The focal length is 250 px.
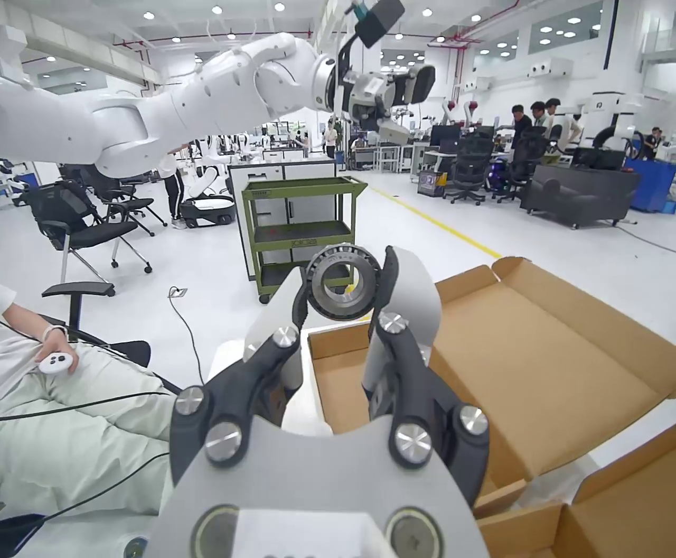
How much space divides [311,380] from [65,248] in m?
2.116

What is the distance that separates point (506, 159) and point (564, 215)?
3.727 ft

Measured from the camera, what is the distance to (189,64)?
5.493 meters

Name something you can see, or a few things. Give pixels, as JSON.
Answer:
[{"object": "steel bearing ring", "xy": [342, 285]}, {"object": "controller", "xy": [56, 363]}]

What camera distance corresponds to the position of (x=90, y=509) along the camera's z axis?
437 mm

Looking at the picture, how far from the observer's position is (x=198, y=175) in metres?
3.065

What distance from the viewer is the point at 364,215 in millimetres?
3059

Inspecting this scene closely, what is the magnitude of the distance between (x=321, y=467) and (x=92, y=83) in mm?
8213

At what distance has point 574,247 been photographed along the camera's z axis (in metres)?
2.122

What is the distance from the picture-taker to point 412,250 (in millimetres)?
2168

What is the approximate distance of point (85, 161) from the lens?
35.3 centimetres

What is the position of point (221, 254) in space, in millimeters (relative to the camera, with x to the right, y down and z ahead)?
(-1017, -106, 2296)

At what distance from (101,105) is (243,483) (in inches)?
21.62

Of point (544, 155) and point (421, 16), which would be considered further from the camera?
point (421, 16)

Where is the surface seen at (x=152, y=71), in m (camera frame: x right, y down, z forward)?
(-4.089, -4.456, 5.389)

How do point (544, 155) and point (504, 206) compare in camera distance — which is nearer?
point (544, 155)

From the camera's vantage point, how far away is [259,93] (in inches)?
15.74

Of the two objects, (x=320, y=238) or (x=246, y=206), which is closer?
(x=246, y=206)
